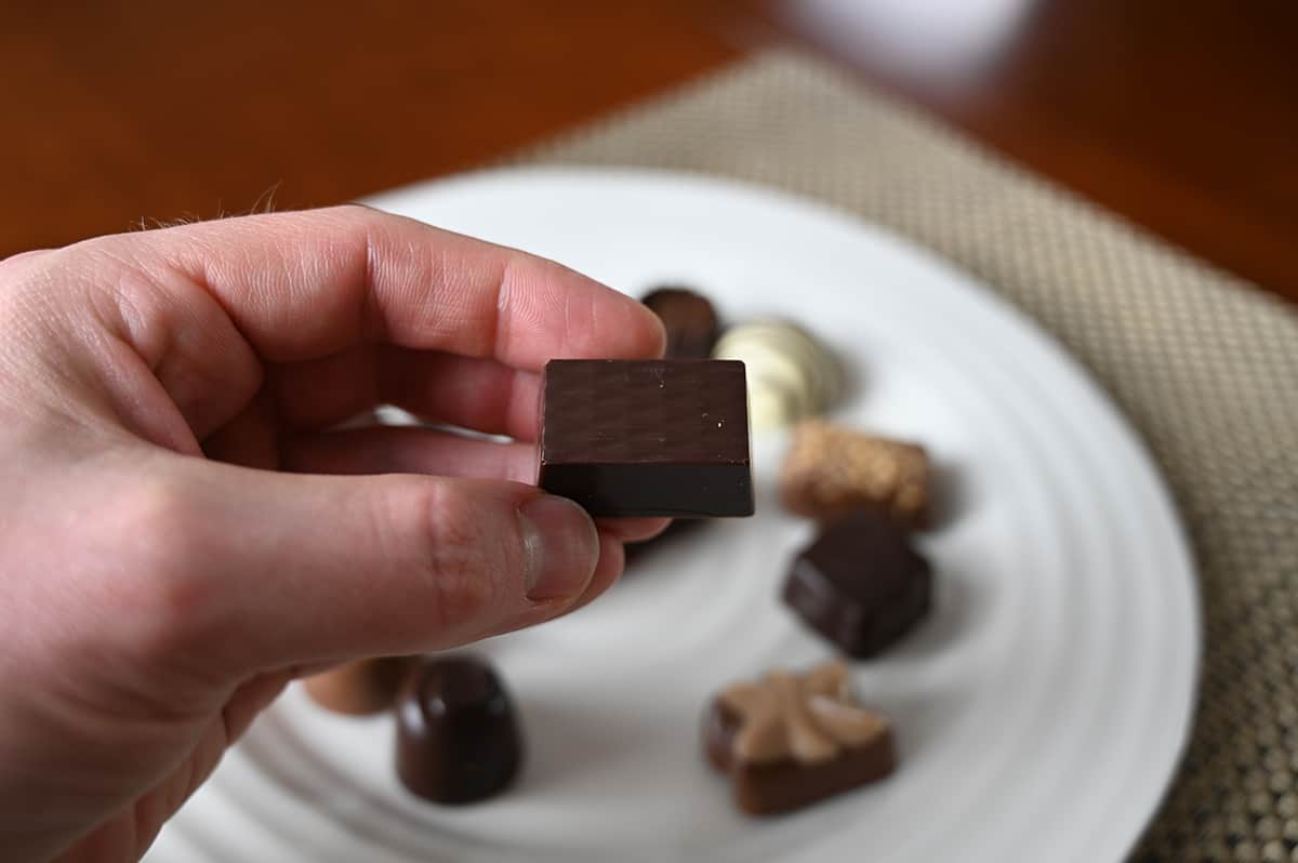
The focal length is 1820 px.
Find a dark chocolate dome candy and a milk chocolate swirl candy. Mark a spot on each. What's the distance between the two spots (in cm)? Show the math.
Dark chocolate dome candy: pixel (455, 732), depth ≈ 31.1 cm
Milk chocolate swirl candy: pixel (796, 740), depth ≈ 31.7 cm
Offset across the image ≈ 5.9 cm
Depth offset = 31.7 − 31.1 = 0.6 cm
Total distance = √(offset across the image² + depth offset²) = √(5.9² + 0.6²) = 5.9 cm
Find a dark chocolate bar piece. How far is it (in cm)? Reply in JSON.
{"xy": [648, 437], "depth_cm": 26.6}
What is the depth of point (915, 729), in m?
0.330
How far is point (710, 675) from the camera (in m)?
0.345
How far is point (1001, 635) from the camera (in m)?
0.343
